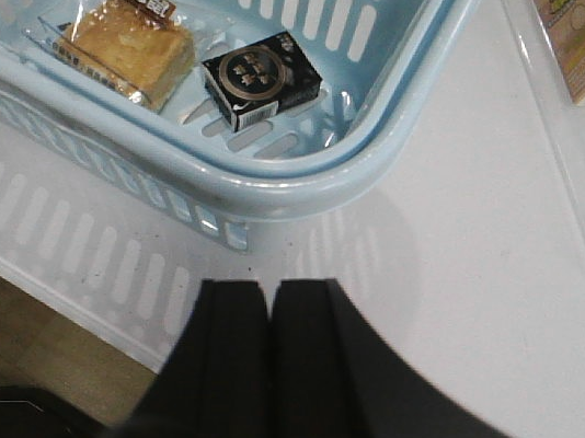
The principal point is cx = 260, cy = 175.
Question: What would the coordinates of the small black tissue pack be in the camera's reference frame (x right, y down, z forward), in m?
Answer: (0.001, -0.071, 0.397)

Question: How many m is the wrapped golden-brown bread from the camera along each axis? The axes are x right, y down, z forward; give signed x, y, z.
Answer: (-0.092, -0.088, 0.374)

